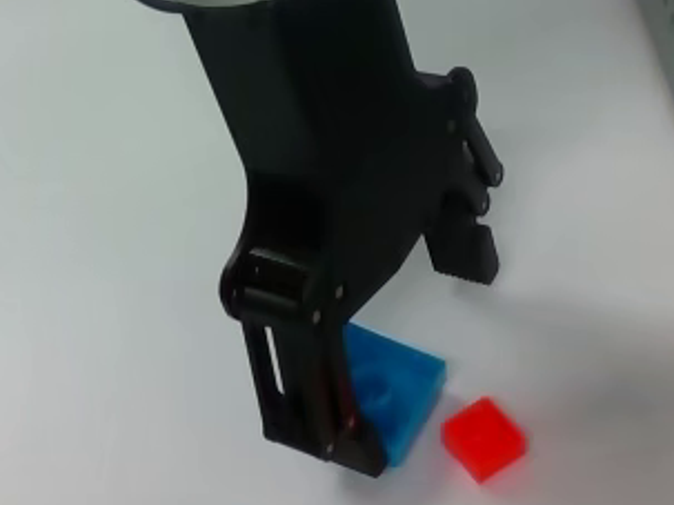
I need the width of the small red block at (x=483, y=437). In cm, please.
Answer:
1.7 centimetres.
